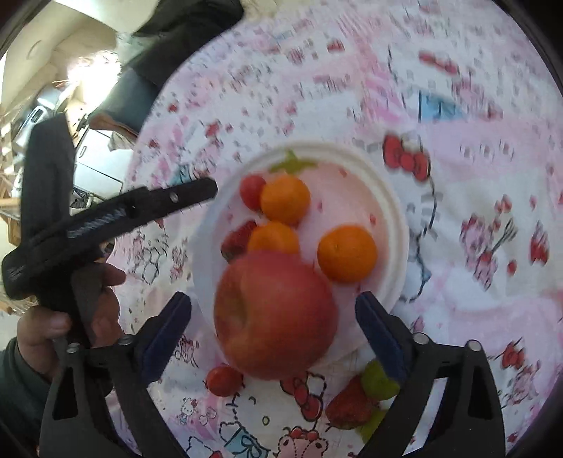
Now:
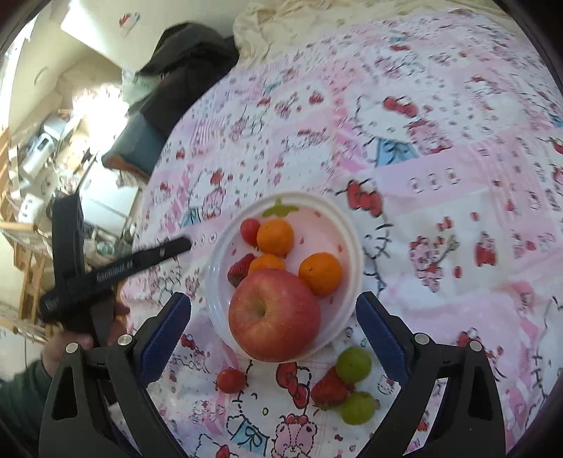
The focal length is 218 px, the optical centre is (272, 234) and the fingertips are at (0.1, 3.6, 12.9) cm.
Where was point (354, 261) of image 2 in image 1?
[395, 239]
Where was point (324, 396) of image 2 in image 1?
[343, 416]
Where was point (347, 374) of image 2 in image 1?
[374, 390]
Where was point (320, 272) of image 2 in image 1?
[346, 251]
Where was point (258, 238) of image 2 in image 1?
[262, 200]
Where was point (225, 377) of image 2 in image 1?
[217, 377]
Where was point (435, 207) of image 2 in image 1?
[491, 182]
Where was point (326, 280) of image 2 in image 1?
[354, 262]
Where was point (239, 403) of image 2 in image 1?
[234, 408]
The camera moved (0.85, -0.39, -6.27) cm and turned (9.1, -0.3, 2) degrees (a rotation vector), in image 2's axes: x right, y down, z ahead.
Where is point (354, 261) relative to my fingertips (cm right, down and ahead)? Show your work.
In image 1: (395, 239)
Lens distortion: too large to triangulate
Estimated depth ≈ 19.1 cm
Right of the camera ≈ 7.6 cm
Down from the camera ≈ 2.5 cm
Offset = (right, down, depth) - fingertips = (7.6, 2.5, 19.1) - (0.1, 3.6, 12.9) = (7.5, -1.1, 6.2) cm
Would the fingertips close on that exact spot? no
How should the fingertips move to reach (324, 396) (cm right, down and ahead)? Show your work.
In image 1: (343, 416)
Lens distortion: too large to triangulate
Estimated depth ≈ 14.2 cm
Right of the camera ≈ 4.3 cm
Down from the camera ≈ 13.7 cm
Offset = (right, down, depth) - fingertips = (4.3, 13.7, 14.2) - (0.1, 3.6, 12.9) = (4.2, 10.1, 1.3) cm
Would the fingertips close on that exact spot? no
